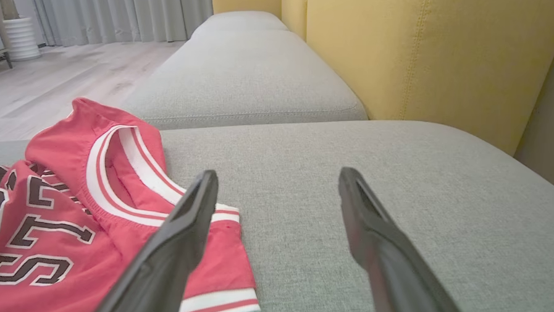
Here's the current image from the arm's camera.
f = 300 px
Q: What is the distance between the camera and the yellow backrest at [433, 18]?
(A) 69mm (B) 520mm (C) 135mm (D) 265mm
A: B
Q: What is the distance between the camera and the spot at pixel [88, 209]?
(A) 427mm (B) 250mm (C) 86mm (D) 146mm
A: B
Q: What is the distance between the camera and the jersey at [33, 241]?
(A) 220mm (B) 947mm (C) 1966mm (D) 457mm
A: A
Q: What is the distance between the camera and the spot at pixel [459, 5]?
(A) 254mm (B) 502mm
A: B
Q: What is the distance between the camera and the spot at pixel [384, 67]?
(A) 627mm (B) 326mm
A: A
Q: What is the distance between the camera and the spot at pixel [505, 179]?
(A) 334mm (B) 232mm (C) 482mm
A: A
